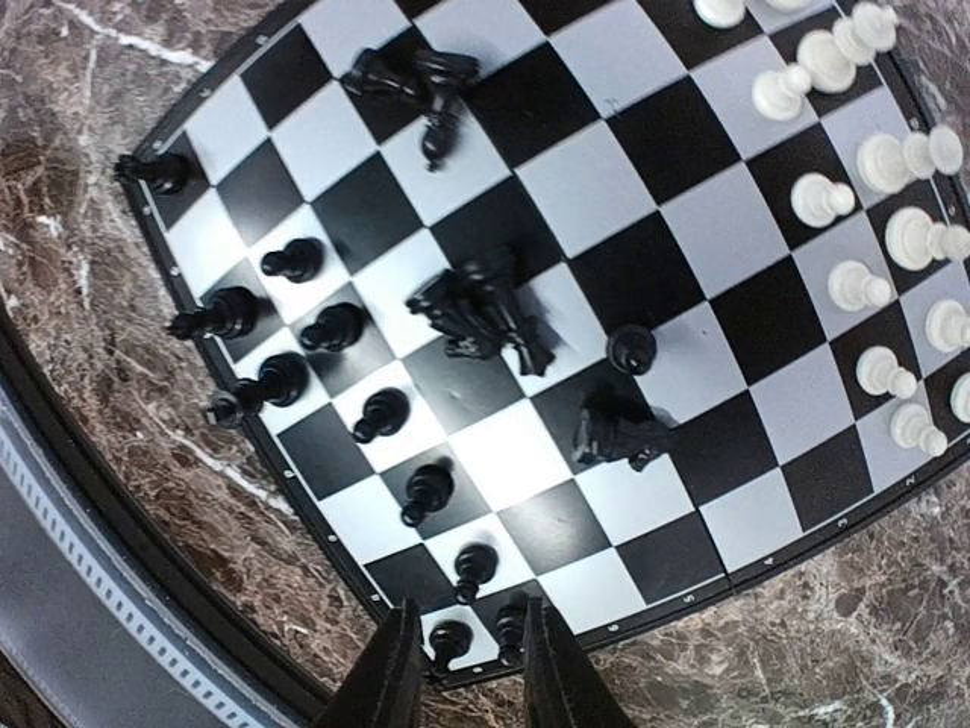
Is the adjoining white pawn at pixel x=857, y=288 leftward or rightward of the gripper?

right

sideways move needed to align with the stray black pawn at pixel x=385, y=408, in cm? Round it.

3 to the left

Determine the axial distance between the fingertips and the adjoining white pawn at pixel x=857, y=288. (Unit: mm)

63

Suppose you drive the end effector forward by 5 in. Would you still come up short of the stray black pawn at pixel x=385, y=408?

No.

